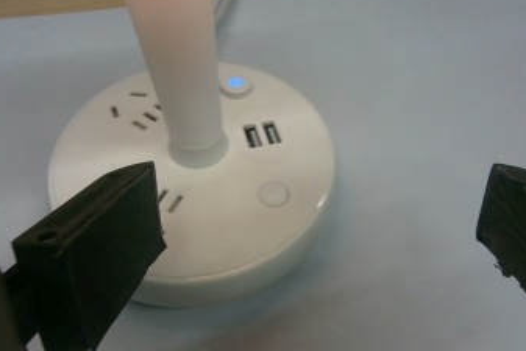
Query: Work out which of the glowing blue button located at (236, 85) and the plain round button located at (272, 192) is closer to the camera.
Result: The plain round button
Query: To grasp the plain round button located at (272, 192), what opening width is needed?
Result: 0.012 metres
